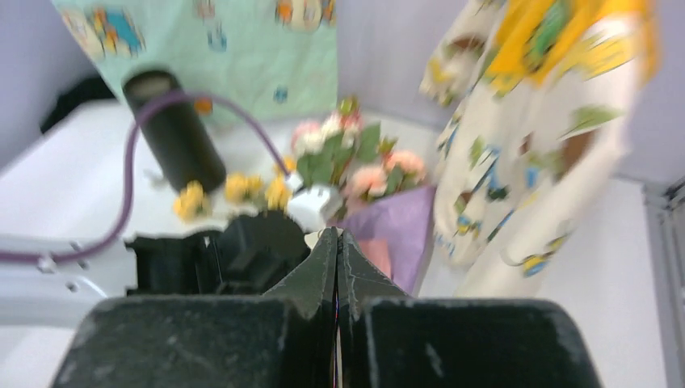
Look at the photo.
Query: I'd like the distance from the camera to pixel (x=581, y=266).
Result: Roughly 533 mm.
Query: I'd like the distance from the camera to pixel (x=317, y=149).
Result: Roughly 581 mm.
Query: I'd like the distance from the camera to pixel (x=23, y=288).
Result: Roughly 229 mm.
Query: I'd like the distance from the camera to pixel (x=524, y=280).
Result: Roughly 245 mm.
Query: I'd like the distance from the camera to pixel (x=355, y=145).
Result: Roughly 618 mm.
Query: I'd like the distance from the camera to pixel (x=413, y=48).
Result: Roughly 615 mm.
